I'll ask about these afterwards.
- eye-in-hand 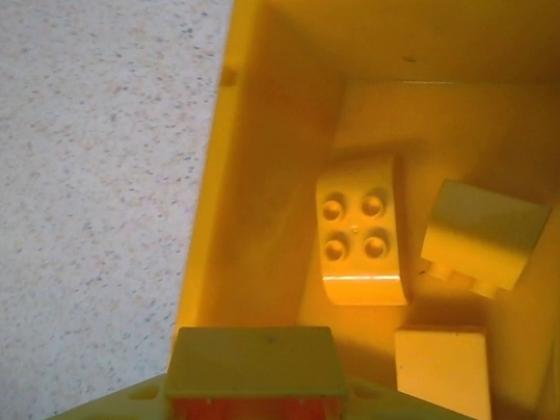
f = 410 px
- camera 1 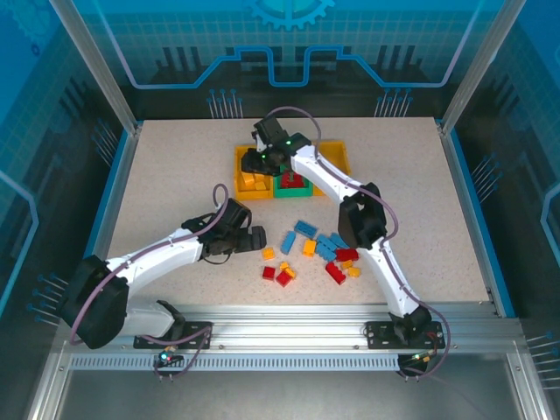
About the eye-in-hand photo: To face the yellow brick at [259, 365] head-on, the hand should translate 0.000 m to the right and 0.018 m up.
